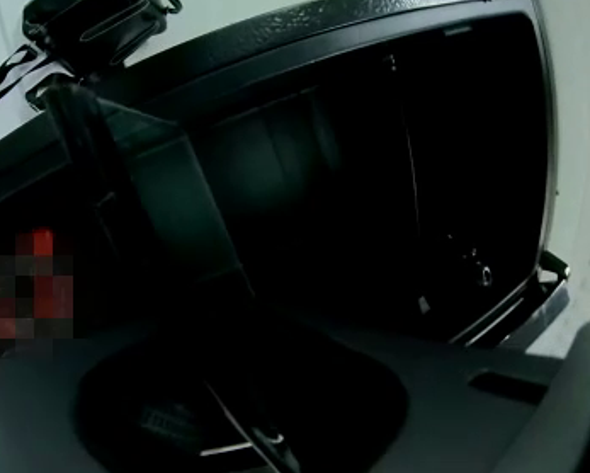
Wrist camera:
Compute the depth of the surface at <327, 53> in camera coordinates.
11.9 centimetres
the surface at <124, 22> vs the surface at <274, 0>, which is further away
The surface at <274, 0>
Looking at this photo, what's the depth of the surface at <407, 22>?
12.6 centimetres
